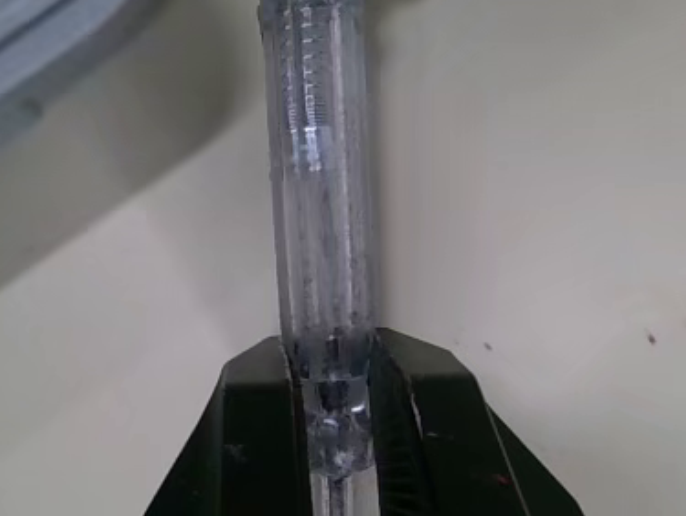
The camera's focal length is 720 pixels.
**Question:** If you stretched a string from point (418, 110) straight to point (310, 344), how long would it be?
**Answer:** around 3.5 cm

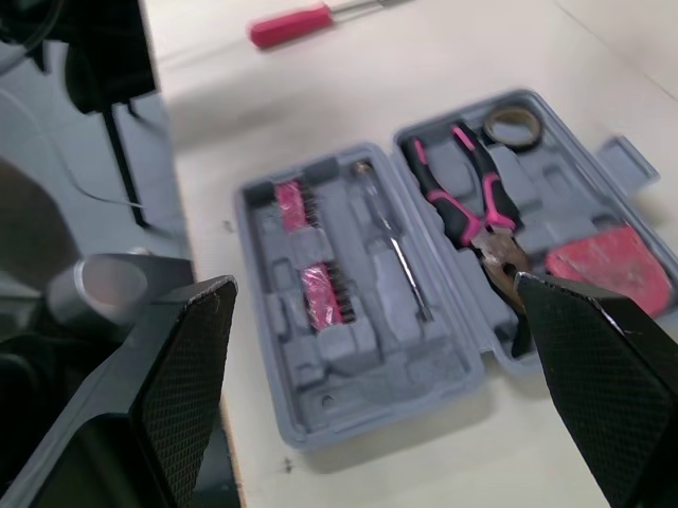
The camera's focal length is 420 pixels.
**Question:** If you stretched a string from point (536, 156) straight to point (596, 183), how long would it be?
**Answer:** around 4.5 cm

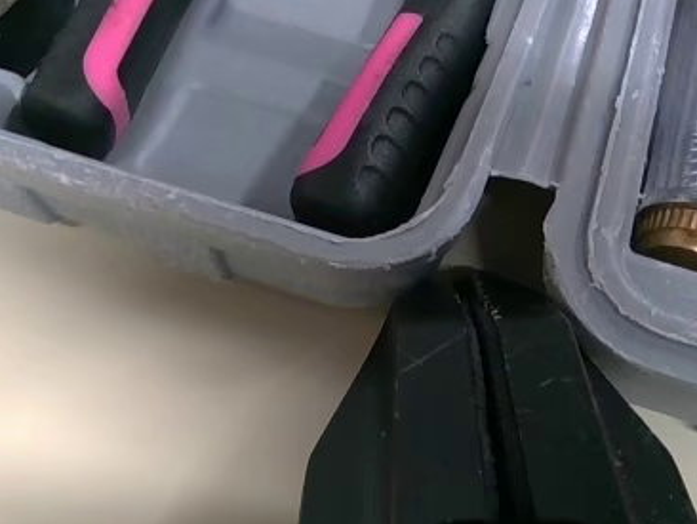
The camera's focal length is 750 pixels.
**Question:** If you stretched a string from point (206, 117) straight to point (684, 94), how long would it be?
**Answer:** around 6.5 cm

